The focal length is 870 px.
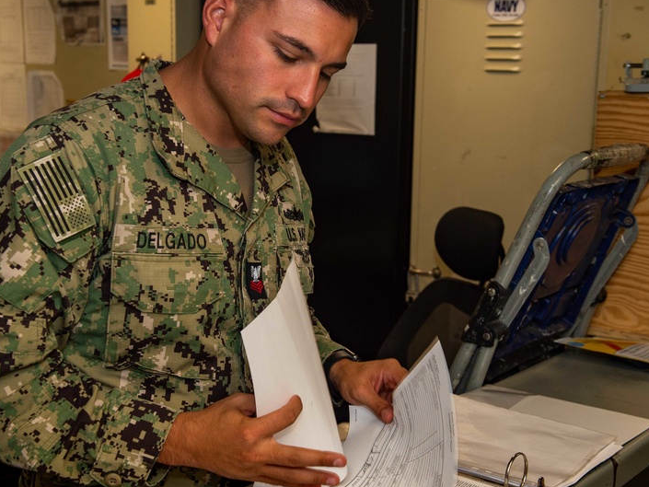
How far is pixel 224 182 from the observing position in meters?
1.26

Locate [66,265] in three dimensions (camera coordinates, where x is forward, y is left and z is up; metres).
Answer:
(1.07, 0.32, -0.03)

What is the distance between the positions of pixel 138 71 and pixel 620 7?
1.71 metres

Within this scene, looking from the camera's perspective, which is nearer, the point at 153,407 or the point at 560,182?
the point at 153,407

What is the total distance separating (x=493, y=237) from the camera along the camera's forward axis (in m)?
1.91

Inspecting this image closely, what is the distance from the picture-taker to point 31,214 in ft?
3.39

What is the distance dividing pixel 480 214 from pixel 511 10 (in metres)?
0.86

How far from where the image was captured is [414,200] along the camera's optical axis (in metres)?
2.82

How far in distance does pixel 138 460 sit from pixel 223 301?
0.87 ft

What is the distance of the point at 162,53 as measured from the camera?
331 cm

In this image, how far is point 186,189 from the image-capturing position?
1218 millimetres

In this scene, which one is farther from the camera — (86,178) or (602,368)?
(602,368)

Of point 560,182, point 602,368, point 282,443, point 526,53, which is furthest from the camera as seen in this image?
point 526,53

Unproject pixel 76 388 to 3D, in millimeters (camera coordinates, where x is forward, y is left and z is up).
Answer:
(1097, 316, -185)

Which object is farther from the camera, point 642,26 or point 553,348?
point 642,26

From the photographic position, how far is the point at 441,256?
6.61 ft

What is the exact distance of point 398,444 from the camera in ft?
3.82

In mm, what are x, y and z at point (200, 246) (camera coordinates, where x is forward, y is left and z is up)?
(1217, 175, -4)

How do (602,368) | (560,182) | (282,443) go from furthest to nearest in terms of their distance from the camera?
(602,368) → (560,182) → (282,443)

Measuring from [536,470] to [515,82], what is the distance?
1573mm

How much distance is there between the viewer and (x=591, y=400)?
1.57m

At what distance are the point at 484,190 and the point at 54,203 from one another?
179 cm

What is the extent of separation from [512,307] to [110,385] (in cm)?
71
